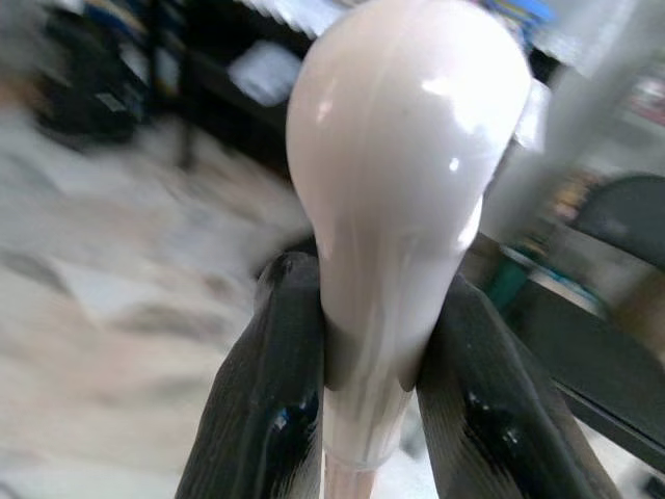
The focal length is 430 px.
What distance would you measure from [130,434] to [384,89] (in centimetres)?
96.1

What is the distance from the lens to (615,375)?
854 mm

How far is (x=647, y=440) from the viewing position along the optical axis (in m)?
0.756

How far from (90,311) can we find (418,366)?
107.9 centimetres

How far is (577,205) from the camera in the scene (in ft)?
3.026

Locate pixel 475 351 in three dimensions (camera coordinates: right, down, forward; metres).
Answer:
(0.021, 0.015, 0.063)

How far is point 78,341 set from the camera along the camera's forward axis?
91.5cm

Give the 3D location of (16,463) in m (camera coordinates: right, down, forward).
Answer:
(-0.587, 0.390, 0.771)

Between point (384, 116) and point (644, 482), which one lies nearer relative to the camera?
point (384, 116)

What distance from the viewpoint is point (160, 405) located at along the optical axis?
880 mm

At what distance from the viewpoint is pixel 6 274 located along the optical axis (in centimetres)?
97.1

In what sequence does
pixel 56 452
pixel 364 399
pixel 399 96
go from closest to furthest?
pixel 399 96 < pixel 364 399 < pixel 56 452

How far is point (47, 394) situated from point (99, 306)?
22.1cm

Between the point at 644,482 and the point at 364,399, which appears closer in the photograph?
the point at 364,399

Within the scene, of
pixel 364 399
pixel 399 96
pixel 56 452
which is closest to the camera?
pixel 399 96

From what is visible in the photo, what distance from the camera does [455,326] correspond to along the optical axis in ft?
0.225

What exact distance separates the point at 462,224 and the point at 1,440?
3.377 ft

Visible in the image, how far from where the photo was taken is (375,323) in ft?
0.223

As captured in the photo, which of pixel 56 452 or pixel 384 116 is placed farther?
pixel 56 452

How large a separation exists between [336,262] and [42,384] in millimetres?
1014

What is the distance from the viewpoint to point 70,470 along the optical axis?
0.783 metres

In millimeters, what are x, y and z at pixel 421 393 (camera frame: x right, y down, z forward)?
(16, 28, 82)

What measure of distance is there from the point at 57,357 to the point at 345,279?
1.029m
